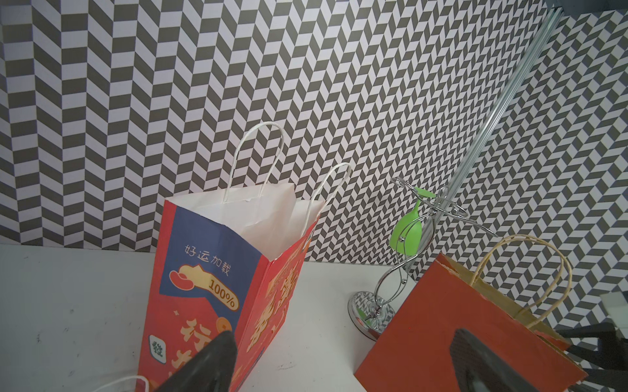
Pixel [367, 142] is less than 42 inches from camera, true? yes
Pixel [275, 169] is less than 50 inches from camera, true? yes
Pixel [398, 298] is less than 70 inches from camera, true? yes
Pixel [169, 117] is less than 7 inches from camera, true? no
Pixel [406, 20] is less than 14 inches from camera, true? no
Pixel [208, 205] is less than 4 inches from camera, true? no
